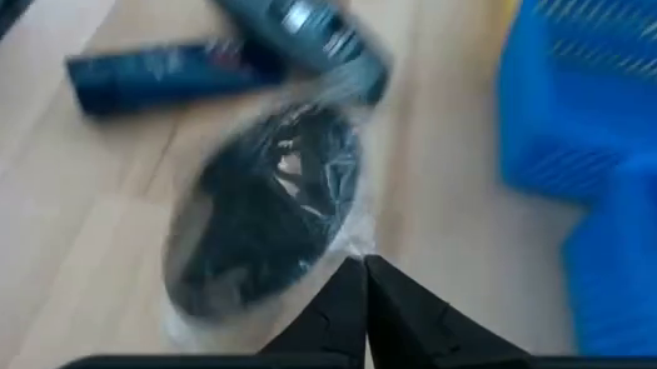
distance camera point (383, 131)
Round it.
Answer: Point (383, 131) sits about 22 cm away.
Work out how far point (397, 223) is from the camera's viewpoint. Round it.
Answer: Roughly 20 cm.
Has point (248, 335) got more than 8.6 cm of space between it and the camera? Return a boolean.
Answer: true
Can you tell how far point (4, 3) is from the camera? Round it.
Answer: Roughly 24 cm.
